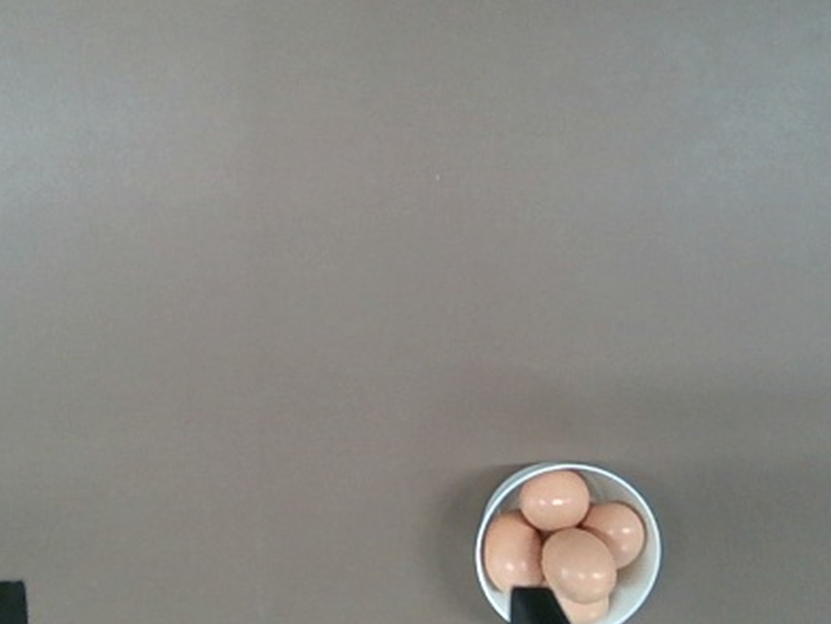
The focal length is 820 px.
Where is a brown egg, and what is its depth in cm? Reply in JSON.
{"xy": [575, 561], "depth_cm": 50.0}
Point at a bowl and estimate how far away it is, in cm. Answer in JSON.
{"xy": [637, 578], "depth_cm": 52.8}
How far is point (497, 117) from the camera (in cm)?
53.9
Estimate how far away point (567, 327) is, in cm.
55.2
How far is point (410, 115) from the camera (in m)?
0.54
